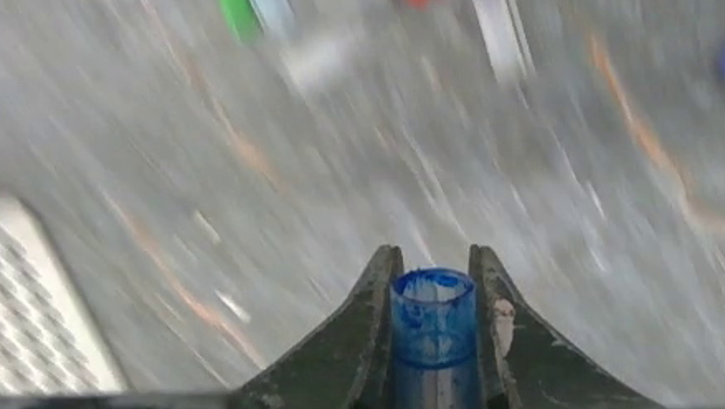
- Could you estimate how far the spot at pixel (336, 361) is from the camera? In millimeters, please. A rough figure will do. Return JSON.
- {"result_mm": 90}
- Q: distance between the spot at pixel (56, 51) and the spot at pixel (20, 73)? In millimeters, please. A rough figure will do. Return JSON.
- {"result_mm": 35}
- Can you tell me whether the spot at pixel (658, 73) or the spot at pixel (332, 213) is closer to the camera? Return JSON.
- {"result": "spot at pixel (658, 73)"}
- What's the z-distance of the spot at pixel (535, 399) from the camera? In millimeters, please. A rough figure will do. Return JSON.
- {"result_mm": 74}
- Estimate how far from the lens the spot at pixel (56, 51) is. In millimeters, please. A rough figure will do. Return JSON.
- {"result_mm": 369}
